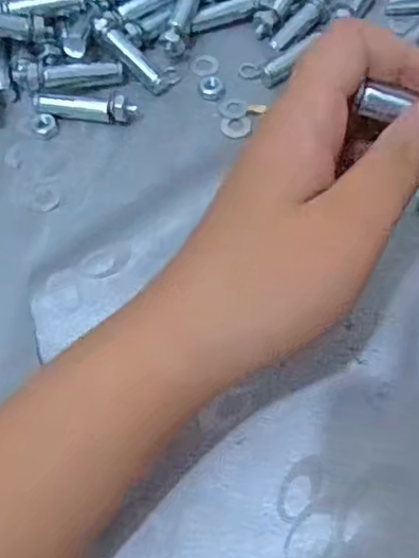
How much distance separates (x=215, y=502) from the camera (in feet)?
0.80

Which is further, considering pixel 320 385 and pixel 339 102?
pixel 320 385

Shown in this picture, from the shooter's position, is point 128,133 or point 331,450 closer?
point 331,450

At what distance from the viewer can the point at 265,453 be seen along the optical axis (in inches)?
9.91

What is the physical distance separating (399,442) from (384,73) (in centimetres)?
14.4

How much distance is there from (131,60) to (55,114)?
5.0cm

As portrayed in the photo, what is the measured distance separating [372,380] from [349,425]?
22 millimetres

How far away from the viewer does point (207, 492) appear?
0.805 ft

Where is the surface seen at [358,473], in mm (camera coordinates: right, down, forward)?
(60, 78, 246)

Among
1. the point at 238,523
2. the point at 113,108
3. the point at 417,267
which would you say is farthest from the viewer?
the point at 113,108

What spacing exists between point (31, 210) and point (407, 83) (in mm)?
196

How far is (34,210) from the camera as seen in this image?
31.3cm

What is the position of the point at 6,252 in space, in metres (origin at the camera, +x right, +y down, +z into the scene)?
(-0.097, -0.013, 0.300)

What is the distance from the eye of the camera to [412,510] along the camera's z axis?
238 millimetres

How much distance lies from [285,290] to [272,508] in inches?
4.39

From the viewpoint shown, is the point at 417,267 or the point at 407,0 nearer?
the point at 417,267

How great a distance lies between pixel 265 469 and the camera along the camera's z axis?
0.25m

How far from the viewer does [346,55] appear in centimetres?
18.3

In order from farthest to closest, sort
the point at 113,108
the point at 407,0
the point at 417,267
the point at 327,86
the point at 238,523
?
the point at 407,0, the point at 113,108, the point at 417,267, the point at 238,523, the point at 327,86

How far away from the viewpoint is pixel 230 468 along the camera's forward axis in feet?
0.82

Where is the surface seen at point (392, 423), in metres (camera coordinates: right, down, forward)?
(0.075, 0.059, 0.252)

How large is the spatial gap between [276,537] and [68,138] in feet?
0.73

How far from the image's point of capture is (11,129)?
33.2 cm
